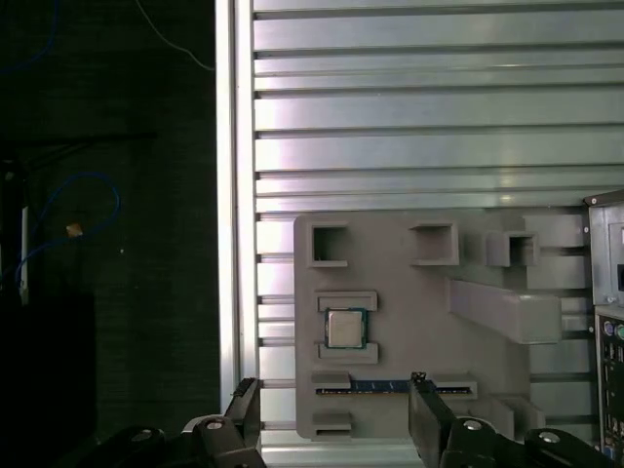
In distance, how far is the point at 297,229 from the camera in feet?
1.20

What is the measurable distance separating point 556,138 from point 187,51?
120.8cm

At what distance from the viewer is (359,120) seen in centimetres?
37.3

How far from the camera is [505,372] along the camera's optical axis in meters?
0.36

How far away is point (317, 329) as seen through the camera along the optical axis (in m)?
0.36

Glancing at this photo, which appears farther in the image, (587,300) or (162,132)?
(162,132)

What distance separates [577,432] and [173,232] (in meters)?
1.13

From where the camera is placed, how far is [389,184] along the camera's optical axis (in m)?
0.37

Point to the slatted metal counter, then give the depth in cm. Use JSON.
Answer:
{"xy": [409, 117], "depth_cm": 37.2}

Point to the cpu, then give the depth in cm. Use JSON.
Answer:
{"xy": [343, 329], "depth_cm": 34.6}

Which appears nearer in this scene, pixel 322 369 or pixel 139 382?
pixel 322 369

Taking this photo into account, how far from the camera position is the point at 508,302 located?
0.23 meters

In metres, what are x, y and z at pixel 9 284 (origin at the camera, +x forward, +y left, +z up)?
(1.069, 0.850, -0.128)

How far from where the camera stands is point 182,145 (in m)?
1.24

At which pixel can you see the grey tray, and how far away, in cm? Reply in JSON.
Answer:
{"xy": [409, 323], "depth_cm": 35.9}

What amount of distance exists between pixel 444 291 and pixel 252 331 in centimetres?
18.5

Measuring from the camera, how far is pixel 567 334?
1.194 feet

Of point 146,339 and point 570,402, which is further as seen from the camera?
point 146,339

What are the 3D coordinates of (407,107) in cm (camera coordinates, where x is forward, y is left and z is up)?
(37.3, -9.2, 12.7)

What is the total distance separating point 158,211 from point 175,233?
0.09 m
